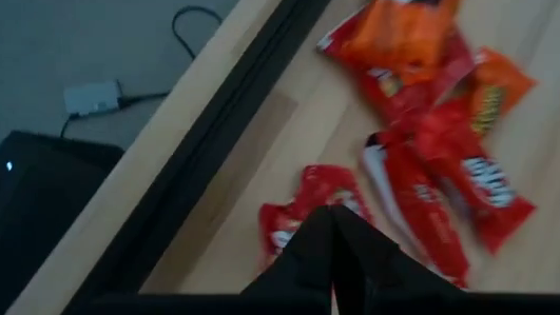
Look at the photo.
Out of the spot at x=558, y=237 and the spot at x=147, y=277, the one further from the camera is the spot at x=558, y=237.
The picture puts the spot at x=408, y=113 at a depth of 0.173 metres.
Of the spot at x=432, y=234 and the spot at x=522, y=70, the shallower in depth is the spot at x=432, y=234.
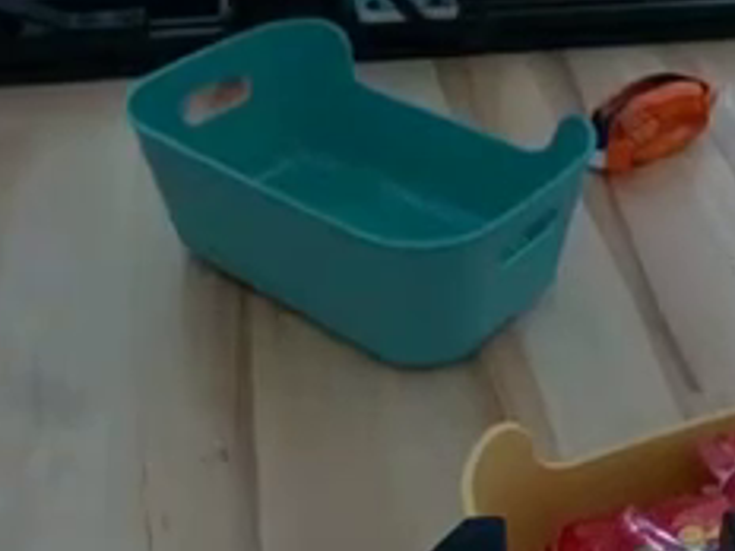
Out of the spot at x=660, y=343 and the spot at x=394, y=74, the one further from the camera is the spot at x=394, y=74.
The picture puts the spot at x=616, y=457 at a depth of 0.258 metres.
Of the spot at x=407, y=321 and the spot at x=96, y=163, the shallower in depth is the spot at x=407, y=321.
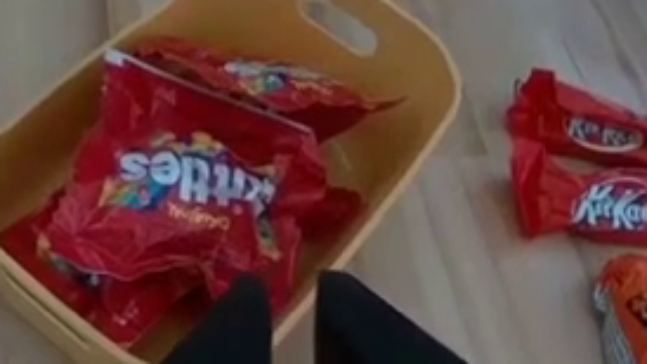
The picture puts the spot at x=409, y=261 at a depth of 0.286 metres.
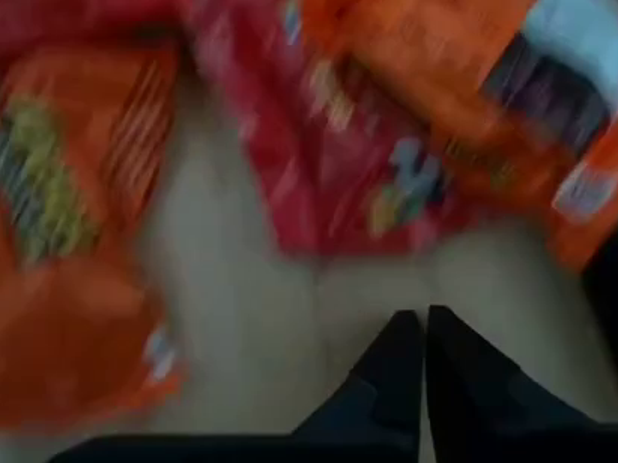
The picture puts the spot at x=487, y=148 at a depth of 0.090 metres.
